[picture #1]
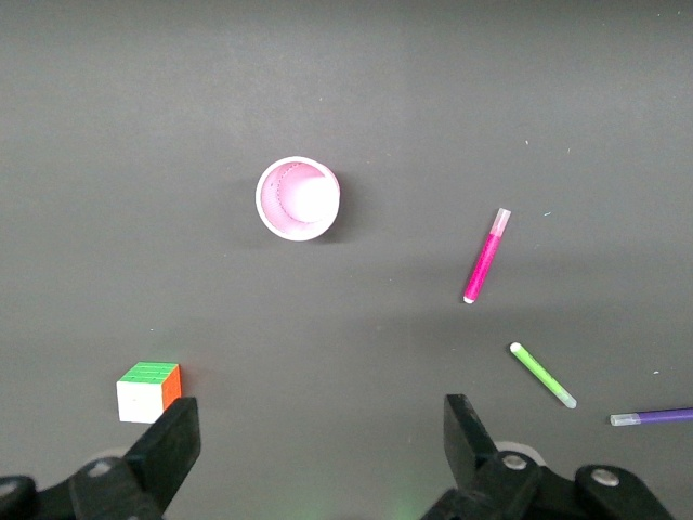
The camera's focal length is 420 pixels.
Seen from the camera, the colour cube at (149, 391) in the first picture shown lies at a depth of 55.7 cm.
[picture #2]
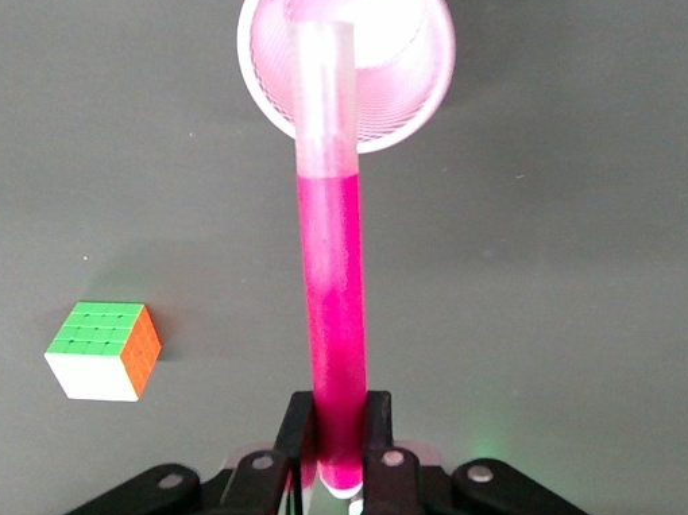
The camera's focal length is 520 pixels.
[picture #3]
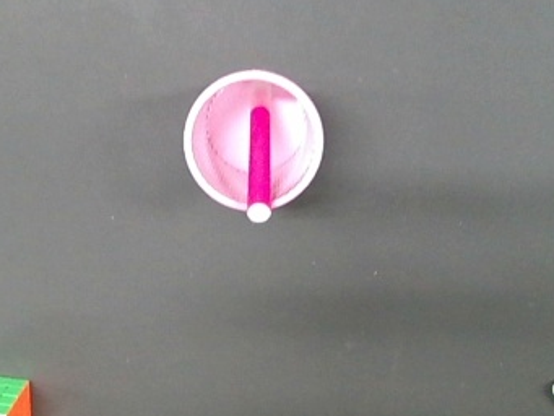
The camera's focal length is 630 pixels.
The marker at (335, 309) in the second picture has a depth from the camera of 13.4 cm.
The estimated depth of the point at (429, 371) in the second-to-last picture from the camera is 49.8 cm.
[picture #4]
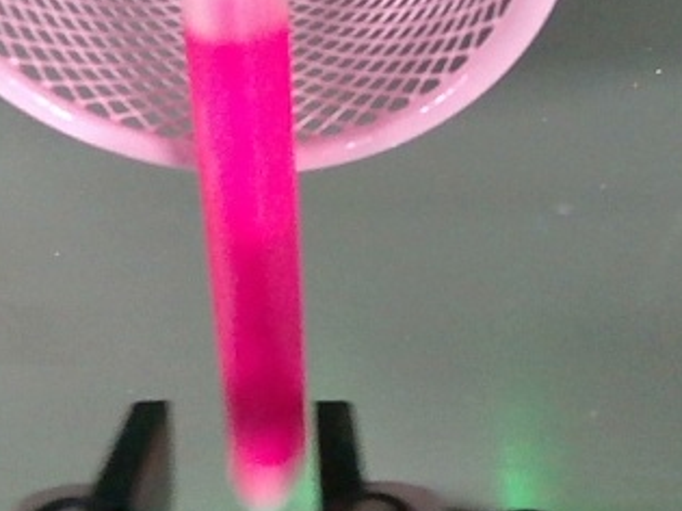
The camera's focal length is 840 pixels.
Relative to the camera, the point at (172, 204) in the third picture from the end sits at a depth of 39.3 cm.
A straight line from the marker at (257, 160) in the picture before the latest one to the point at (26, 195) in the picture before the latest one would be 22.0 cm long.
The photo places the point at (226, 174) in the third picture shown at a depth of 46.6 cm.
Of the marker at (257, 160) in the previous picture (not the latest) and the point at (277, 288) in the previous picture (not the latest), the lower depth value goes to the marker at (257, 160) in the previous picture (not the latest).
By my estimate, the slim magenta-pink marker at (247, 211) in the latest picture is 11.3 cm from the camera.
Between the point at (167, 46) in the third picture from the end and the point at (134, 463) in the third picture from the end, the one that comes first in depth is the point at (167, 46) in the third picture from the end.
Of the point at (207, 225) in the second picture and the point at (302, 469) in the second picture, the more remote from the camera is the point at (207, 225) in the second picture.
